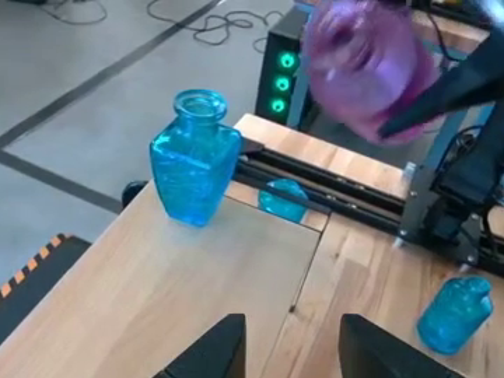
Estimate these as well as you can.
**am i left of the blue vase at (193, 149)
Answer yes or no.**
no

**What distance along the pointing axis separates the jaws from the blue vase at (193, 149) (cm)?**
31.5 centimeters

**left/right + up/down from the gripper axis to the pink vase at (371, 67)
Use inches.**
right by 1.7 inches, up by 2.6 inches

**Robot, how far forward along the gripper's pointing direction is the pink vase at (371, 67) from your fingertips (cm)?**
13.7 centimeters

